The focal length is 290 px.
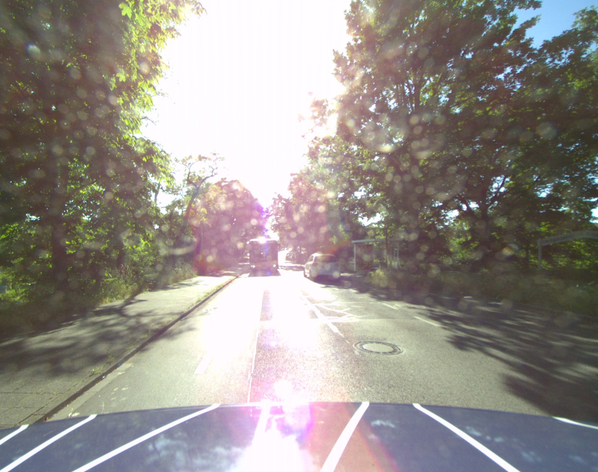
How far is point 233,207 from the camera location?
42272mm

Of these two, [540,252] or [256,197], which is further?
[256,197]

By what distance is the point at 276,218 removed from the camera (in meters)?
51.3

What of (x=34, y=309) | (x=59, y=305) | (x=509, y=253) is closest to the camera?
(x=34, y=309)

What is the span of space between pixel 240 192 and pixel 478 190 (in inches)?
1193

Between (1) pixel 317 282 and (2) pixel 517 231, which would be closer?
(1) pixel 317 282

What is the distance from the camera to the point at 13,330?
4920mm

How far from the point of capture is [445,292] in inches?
462

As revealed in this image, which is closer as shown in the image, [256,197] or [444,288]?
[444,288]

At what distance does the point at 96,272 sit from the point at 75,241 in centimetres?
224

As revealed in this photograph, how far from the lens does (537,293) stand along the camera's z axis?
927 cm

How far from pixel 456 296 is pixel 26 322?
12638 mm

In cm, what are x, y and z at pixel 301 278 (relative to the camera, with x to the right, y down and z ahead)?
(4, 284, 1913)

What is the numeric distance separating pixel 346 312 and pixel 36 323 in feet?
24.4

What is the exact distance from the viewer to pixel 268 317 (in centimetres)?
758

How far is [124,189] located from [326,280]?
1067cm

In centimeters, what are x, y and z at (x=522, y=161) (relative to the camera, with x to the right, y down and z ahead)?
(692, -229, 1020)

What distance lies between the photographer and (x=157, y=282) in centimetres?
1269

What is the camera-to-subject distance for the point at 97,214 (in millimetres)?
10888

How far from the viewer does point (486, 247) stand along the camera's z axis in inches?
860

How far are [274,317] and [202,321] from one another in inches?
74.6

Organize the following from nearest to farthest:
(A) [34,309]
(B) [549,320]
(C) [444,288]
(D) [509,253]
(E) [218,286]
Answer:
(A) [34,309] < (B) [549,320] < (C) [444,288] < (E) [218,286] < (D) [509,253]

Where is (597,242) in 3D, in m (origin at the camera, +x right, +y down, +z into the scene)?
(18.83, 0.55, 20.90)
